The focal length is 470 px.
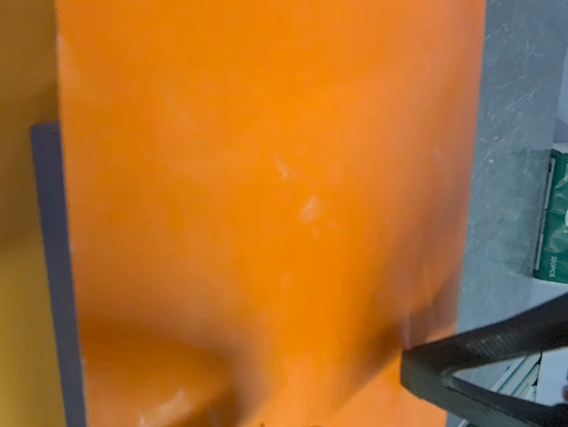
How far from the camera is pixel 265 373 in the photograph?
0.112m

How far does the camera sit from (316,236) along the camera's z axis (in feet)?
0.377

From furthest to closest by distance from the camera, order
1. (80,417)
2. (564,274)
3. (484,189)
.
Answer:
1. (564,274)
2. (484,189)
3. (80,417)

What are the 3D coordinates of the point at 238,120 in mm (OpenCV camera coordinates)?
(-9, -16, 86)

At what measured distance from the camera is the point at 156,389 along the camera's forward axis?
87 millimetres

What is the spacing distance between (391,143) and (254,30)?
0.061 meters

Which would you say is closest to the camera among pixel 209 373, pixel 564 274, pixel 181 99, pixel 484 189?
pixel 181 99

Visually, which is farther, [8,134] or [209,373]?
[8,134]

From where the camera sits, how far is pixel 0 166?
121 millimetres

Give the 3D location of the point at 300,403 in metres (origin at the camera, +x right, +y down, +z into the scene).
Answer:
(0.003, 0.045, 0.126)

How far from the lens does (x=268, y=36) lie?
0.089 metres

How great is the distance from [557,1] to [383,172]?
47.4 cm

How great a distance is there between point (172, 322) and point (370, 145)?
2.62 inches

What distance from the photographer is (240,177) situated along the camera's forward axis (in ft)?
0.294

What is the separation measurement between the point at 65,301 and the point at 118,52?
0.103 m

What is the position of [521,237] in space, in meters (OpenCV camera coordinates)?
(0.238, 0.021, 0.550)

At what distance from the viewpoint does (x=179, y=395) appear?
0.091m

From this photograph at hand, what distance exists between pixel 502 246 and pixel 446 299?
1.105ft

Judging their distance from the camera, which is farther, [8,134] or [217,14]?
[8,134]

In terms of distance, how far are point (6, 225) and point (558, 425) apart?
0.622 ft

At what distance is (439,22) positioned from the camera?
145 mm

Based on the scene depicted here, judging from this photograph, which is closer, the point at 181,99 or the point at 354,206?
the point at 181,99

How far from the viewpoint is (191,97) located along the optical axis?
0.251ft
